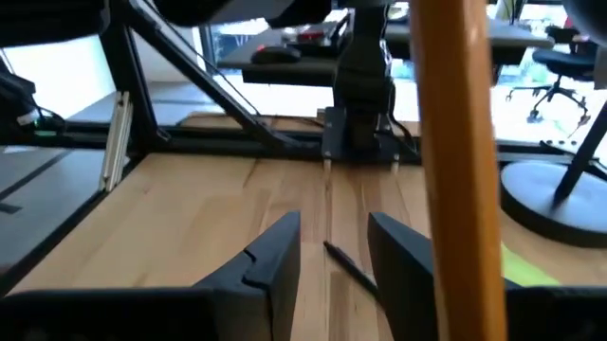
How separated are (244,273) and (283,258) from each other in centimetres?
1.0

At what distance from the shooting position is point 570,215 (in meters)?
0.367

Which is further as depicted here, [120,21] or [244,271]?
[120,21]

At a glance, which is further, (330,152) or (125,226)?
(330,152)

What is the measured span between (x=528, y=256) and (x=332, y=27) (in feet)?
2.413

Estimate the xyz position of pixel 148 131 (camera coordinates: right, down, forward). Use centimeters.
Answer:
(-26.4, -6.6, 50.2)

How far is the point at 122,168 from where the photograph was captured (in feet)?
1.524

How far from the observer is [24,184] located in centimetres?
44.8

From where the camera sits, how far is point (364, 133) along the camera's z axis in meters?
0.489

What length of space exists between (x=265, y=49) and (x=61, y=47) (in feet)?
8.777

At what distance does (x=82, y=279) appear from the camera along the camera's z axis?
12.23 inches

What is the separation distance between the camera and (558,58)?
2777mm

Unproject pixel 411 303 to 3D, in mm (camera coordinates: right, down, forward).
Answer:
(24, 31, 73)

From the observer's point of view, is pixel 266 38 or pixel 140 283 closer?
pixel 140 283

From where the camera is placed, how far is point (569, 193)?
39.9 centimetres

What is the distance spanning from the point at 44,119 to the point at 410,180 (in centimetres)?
64.5

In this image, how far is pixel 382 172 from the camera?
19.04 inches
